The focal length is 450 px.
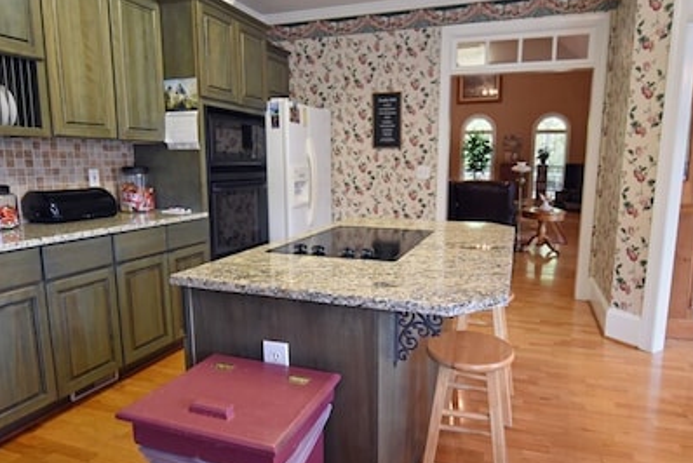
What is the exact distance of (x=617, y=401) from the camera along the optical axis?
2291 millimetres

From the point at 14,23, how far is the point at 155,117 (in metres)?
0.86

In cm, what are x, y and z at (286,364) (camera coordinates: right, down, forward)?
(-17, 39, 134)

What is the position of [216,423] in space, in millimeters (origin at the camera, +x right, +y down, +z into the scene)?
(-281, 424, 1017)

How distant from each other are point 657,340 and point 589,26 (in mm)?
2476

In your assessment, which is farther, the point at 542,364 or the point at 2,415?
the point at 542,364

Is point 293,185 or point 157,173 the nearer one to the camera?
point 157,173

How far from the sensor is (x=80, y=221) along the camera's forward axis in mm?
2616

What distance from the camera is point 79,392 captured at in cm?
239

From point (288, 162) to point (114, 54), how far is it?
1.40m

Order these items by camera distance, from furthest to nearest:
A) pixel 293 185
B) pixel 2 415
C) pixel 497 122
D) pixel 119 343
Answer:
pixel 497 122 → pixel 293 185 → pixel 119 343 → pixel 2 415

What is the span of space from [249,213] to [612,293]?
267 cm

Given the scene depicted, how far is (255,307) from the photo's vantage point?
1360 mm

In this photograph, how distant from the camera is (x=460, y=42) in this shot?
403 cm

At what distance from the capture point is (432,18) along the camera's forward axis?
4.01 m

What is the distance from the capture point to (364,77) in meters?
4.33

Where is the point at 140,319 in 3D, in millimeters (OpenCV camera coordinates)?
(-1154, 498, 2640)

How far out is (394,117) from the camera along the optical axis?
4.31 metres

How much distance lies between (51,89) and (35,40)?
0.22 meters

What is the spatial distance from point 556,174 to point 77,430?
34.4 feet

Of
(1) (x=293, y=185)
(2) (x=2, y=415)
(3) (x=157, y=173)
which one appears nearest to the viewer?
(2) (x=2, y=415)

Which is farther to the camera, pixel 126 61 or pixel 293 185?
pixel 293 185

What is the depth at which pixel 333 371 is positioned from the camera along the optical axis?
4.23 ft
